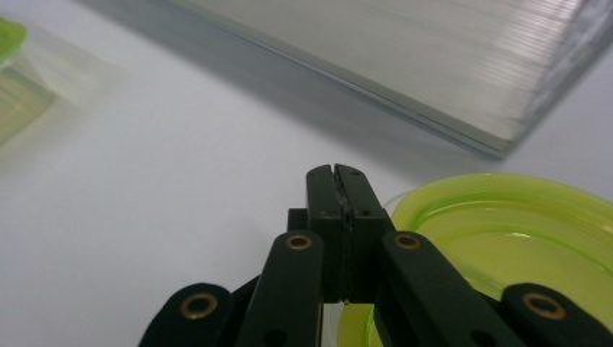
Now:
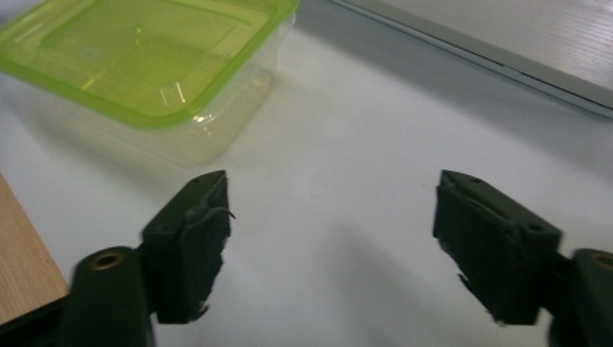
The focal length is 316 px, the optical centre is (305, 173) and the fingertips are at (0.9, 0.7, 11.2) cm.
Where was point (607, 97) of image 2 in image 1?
[493, 141]
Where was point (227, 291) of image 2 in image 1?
out of view
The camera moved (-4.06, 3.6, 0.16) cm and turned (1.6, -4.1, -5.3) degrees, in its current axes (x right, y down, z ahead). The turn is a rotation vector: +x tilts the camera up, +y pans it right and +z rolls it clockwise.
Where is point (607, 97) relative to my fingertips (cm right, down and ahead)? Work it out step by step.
Same point in image 1: (493, 141)
Lens distortion: small
With the camera's turn undone = (493, 141) rotated by (-1.6, 4.1, 5.3) degrees = (527, 168)
Shift in x = 527 - 607 = -80 px
Pixels from centre = 527 - 305 = 222 px
Depth = (focal length · move right - pixels from centre · move ahead) / shift = (316 · (-4.06) - 222 · 0.16) / (-80) = (-1282.96 - 35.52) / (-80) = -1318.48 / (-80) = 16.5 cm
Right of the camera = (x - centre x) · depth / focal length = (607 - 305) · 16.5 / 316 = 15.8 cm
Down from the camera = (y - centre y) · depth / focal length = (97 - 173) · 16.5 / 316 = -4.0 cm
Offset = (right, down, depth) - fingertips = (15.8, -4.0, 16.5) - (0.9, 0.7, 11.2) = (14.9, -4.7, 5.3) cm
Between the fingers? no
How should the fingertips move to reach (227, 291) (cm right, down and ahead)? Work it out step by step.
Same point in image 1: out of view, so can't triangulate
Depth by eye ≈ 14.0 cm
Right of the camera = (x - centre x) · depth / focal length = (227 - 305) · 14.0 / 316 = -3.5 cm
Down from the camera = (y - centre y) · depth / focal length = (291 - 173) · 14.0 / 316 = 5.2 cm
Offset = (right, down, depth) - fingertips = (-3.5, 5.2, 14.0) - (0.9, 0.7, 11.2) = (-4.4, 4.5, 2.8) cm
Between the fingers? no
